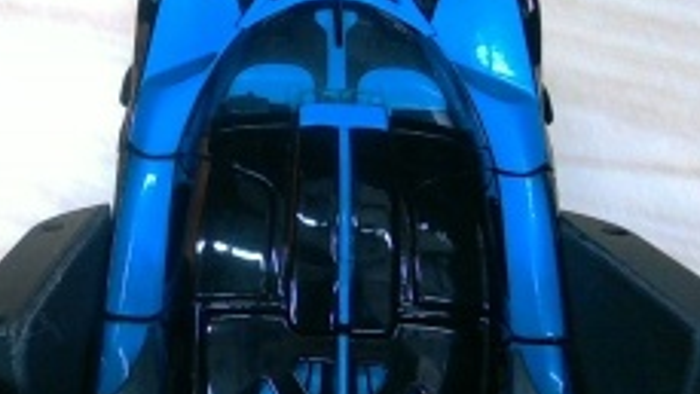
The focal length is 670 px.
Is the distance from the camera to the spot at pixel (560, 32) greater than the distance to the spot at pixel (502, 316)? (yes/no)
Yes
Verify: the spot at pixel (7, 1) has smaller depth from the camera than the spot at pixel (191, 355). (yes/no)
No
depth of the blue toy car near (337, 236)
No need to be exact.
7 cm
How far is the spot at pixel (7, 1) from the blue toy car near (337, 236)? No need to be exact.
15 cm
depth of the spot at pixel (169, 190)
No need to be exact.
8 cm
